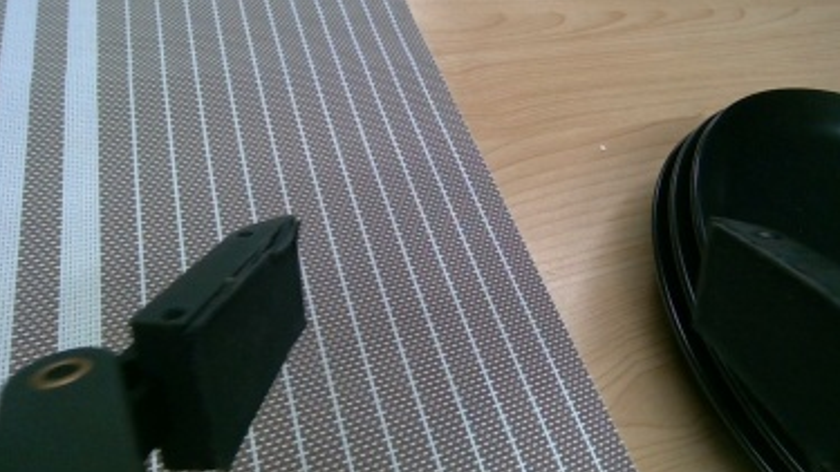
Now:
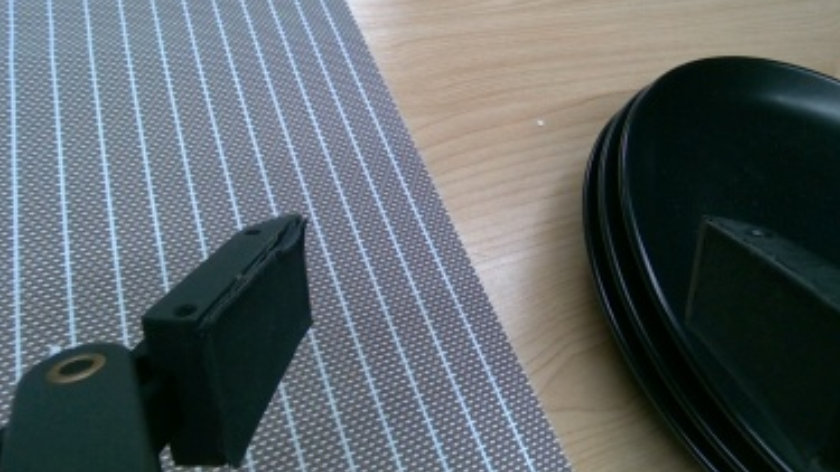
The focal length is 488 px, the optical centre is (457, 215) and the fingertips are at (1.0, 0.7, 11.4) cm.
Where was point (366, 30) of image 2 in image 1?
[437, 55]
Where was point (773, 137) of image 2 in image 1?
[836, 167]
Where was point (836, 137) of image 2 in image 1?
out of view
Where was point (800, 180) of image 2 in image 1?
out of view
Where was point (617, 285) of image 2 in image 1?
[689, 304]
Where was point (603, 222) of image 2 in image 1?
[675, 245]
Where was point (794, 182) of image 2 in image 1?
out of view
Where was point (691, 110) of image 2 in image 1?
[756, 140]
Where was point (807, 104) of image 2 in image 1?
out of view
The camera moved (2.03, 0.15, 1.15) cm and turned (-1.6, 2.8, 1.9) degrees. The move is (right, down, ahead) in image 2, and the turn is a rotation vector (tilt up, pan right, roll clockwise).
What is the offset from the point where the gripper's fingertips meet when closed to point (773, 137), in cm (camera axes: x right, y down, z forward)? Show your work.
Match in image 1: (836, 167)
Lens distortion: small, but the parallax is too slight for a reliable depth
Depth by eye ≈ 22.1 cm
Right of the camera ≈ 14.5 cm
Down from the camera ≈ -3.6 cm
From the fingertips = (right, down, depth) - fingertips = (14.5, -3.6, 22.1) - (1.0, 0.7, 11.4) = (13.5, -4.3, 10.7) cm
Between the fingers? no
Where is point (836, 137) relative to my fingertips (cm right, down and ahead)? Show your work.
Match in image 1: out of view, so can't triangulate
Depth by eye ≈ 22.9 cm
Right of the camera ≈ 18.0 cm
Down from the camera ≈ -3.7 cm
From the fingertips = (right, down, depth) - fingertips = (18.0, -3.7, 22.9) - (1.0, 0.7, 11.4) = (17.0, -4.4, 11.5) cm
Between the fingers? no
